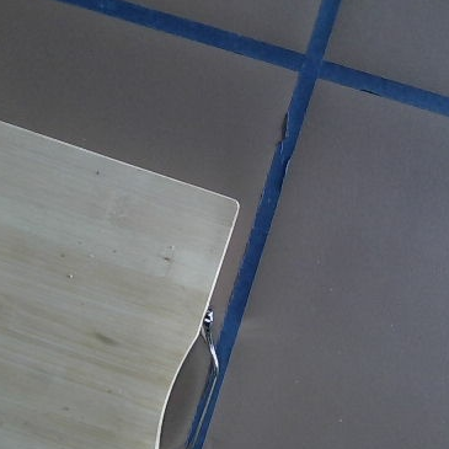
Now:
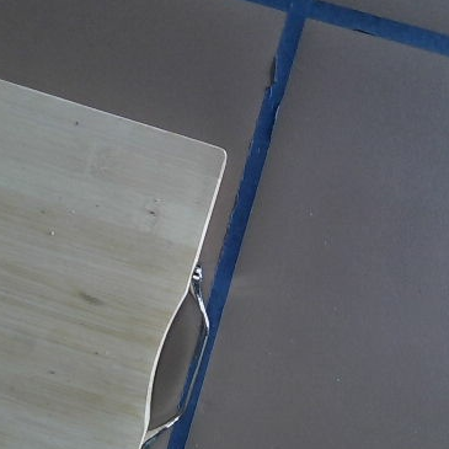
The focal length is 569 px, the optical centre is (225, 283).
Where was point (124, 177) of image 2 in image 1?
[141, 224]
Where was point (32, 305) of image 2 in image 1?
[49, 344]
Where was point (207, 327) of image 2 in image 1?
[216, 368]
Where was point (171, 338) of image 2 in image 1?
[181, 379]
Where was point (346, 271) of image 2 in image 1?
[350, 317]
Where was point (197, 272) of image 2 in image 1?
[208, 315]
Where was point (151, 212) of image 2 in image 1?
[166, 258]
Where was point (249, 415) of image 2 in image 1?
out of view
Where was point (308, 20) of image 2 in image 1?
[318, 80]
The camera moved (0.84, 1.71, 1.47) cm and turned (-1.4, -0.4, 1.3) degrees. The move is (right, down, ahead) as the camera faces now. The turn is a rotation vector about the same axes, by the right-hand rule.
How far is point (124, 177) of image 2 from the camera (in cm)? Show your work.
Match in image 1: (141, 224)
Lens distortion: small
Without the rotation = (141, 224) rotated by (1.4, 0.4, -1.3) degrees = (143, 212)
Shift in y = 212 - 177 = 35 px
Pixels from centre = 212 - 283 = -71 px
Depth = (focal length × move down - pixels from centre × move ahead) / shift = (569 × 1.71 - (-71) × 1.47) / 35 = (972.99 - (-104.37)) / 35 = 1077.36 / 35 = 30.8 cm
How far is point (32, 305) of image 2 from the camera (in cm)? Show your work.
Match in image 1: (49, 344)
Lens distortion: small
Without the rotation = (49, 344) rotated by (1.4, 0.4, -1.3) degrees = (55, 334)
Shift in y = 334 - 305 = 29 px
Pixels from centre = 334 - 283 = 51 px
Depth = (focal length × move down - pixels from centre × move ahead) / shift = (569 × 1.71 - 51 × 1.47) / 29 = (972.99 - 74.97) / 29 = 898.02 / 29 = 31.0 cm
